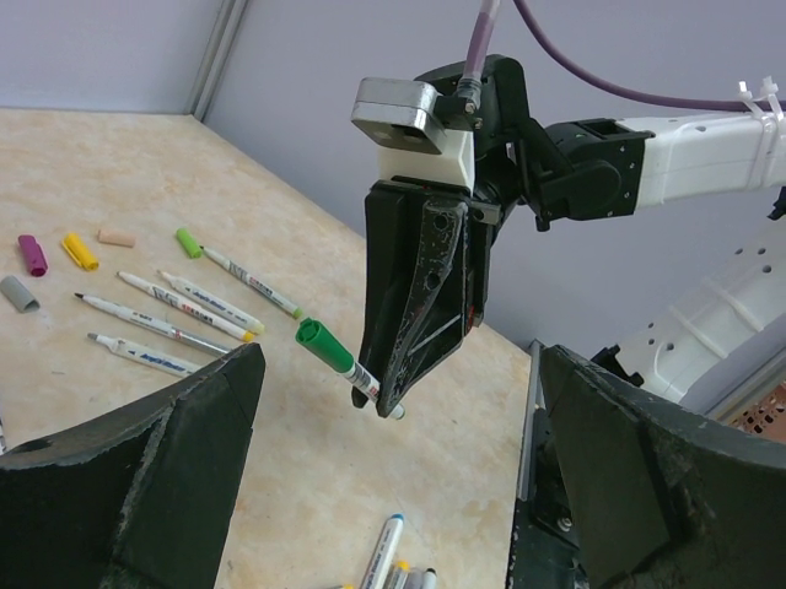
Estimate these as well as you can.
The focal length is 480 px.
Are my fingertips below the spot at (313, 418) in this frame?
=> No.
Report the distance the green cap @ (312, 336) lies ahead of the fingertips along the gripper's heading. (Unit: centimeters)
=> The green cap @ (312, 336) is 3.3 cm ahead.
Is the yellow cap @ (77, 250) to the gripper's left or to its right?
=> My answer: left.
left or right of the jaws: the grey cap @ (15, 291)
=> Going by the photo, left.
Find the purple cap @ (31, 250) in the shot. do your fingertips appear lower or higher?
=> In the shot, the fingertips appear lower than the purple cap @ (31, 250).
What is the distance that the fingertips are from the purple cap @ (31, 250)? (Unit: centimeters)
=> Roughly 38.3 cm.
